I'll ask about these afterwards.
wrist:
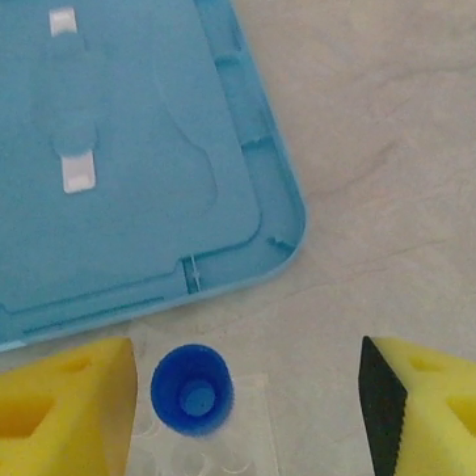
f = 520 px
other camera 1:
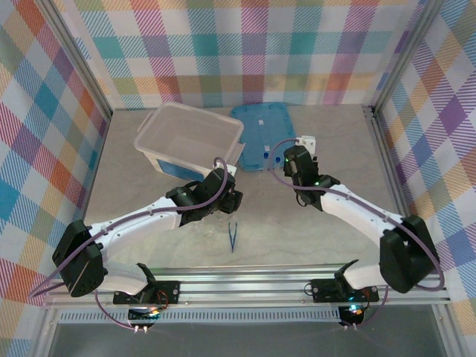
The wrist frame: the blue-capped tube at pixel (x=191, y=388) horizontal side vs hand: left
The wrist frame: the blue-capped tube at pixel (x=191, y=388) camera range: 0.103m
